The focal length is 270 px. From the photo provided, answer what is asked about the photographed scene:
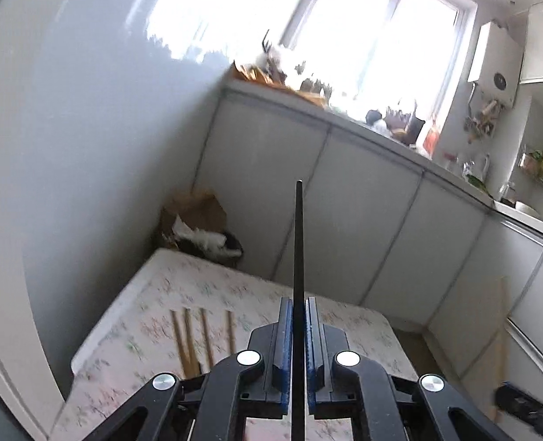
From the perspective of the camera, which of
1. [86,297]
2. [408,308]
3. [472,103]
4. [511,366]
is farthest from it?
[472,103]

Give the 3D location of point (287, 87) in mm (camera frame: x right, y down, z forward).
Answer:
(47, -472, 881)

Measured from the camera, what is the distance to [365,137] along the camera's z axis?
88.8 centimetres

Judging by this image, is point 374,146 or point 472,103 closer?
point 374,146

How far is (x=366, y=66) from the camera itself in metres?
1.41

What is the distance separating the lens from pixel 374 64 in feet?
4.60

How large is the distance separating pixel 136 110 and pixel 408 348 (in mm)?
1305

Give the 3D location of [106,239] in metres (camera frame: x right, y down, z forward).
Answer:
(-0.346, 0.032, 0.489)

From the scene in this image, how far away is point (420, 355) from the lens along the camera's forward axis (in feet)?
3.21

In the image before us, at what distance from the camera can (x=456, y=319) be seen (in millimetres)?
917

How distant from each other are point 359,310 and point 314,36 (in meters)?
1.58

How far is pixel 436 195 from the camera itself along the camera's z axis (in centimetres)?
93.0

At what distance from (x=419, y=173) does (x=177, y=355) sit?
3.213ft

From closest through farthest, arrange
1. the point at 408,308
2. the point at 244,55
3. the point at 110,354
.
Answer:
1. the point at 110,354
2. the point at 244,55
3. the point at 408,308

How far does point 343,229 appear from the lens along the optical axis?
995mm

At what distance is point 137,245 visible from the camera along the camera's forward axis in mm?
664

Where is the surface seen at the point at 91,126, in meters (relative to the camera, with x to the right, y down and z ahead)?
(-0.276, -0.146, 0.329)

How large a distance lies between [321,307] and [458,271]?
33.53 inches

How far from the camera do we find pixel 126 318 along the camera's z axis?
0.36 metres

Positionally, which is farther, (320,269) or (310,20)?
(310,20)

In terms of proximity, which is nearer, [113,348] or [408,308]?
[113,348]

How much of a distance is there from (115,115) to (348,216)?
832mm

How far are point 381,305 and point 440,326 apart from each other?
0.33 m
